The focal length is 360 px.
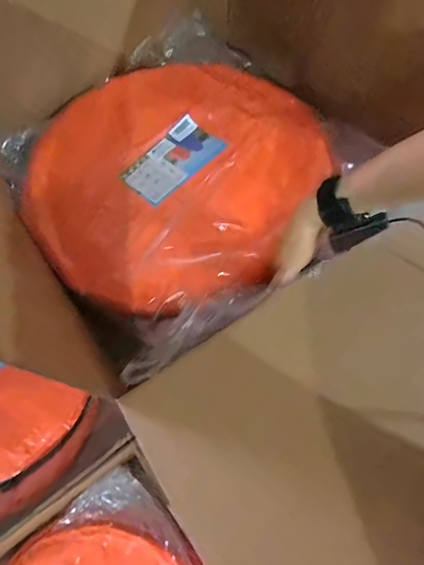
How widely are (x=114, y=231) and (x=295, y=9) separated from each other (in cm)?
60.1

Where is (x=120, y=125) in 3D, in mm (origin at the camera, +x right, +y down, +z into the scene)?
(-174, -298, 688)

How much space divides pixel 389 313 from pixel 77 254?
0.511 m

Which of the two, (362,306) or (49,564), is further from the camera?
(49,564)

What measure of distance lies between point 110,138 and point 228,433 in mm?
565

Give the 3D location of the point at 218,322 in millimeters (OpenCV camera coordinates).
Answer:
(9, 52, 473)

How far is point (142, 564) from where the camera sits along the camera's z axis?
0.710 metres

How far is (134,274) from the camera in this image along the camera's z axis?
55.1 cm

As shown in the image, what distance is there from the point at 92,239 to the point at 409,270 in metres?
0.492

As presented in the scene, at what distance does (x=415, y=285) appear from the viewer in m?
0.535

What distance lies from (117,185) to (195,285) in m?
0.253

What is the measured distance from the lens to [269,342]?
25.94 inches

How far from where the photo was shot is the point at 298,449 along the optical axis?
0.380 meters

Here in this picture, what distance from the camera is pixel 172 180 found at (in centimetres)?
62.2

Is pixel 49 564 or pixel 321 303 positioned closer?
pixel 321 303

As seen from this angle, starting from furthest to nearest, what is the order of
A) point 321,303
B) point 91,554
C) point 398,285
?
point 91,554, point 321,303, point 398,285

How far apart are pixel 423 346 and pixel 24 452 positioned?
829 millimetres

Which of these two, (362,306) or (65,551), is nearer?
(362,306)

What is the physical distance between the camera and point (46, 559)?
0.741m

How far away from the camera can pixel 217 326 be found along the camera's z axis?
470mm

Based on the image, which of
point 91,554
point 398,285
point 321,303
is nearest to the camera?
point 398,285

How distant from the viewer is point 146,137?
679 mm

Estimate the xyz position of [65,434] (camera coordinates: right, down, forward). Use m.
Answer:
(-0.339, 0.351, 0.838)
